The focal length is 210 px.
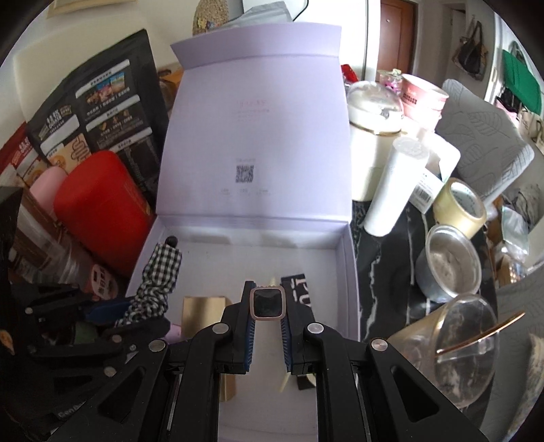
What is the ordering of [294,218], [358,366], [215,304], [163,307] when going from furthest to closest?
[294,218] → [215,304] → [163,307] → [358,366]

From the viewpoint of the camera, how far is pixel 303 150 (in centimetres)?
20.4

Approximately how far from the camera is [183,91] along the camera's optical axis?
225mm

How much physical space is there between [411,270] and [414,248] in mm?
37

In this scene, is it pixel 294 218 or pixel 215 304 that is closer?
pixel 215 304

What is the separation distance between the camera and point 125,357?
8.5cm

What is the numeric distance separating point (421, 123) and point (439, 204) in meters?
0.13

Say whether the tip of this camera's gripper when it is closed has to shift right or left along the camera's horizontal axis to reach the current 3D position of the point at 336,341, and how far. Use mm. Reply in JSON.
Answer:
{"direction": "right", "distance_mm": 25}

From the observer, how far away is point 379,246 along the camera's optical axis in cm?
24.8

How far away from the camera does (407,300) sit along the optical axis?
7.97 inches

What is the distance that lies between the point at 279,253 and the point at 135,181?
0.22 metres

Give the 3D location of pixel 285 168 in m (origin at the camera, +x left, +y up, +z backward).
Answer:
(-0.019, 0.065, -0.207)

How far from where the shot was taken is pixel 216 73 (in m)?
0.22

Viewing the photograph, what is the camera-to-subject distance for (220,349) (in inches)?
2.81

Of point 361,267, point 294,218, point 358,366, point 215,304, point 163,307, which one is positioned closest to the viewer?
point 358,366

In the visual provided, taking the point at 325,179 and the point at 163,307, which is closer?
the point at 163,307

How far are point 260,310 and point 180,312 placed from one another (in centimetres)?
16.5

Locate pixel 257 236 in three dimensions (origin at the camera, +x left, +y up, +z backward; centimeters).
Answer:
(1.1, -0.5, -24.0)

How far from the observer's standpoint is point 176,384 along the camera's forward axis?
0.06 meters

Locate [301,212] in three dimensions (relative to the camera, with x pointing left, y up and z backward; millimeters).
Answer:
(-33, 19, -206)

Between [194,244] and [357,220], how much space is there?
0.744ft

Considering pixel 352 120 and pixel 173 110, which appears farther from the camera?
pixel 173 110

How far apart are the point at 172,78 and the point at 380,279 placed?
1.700 feet

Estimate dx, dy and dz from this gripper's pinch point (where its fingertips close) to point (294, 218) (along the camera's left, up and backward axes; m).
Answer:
(-0.026, 0.050, -0.079)

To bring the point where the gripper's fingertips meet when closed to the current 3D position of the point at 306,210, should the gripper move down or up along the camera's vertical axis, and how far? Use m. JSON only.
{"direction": "up", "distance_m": 0.058}

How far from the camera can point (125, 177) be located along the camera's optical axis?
184 millimetres

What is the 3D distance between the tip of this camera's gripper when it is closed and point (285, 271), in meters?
0.11
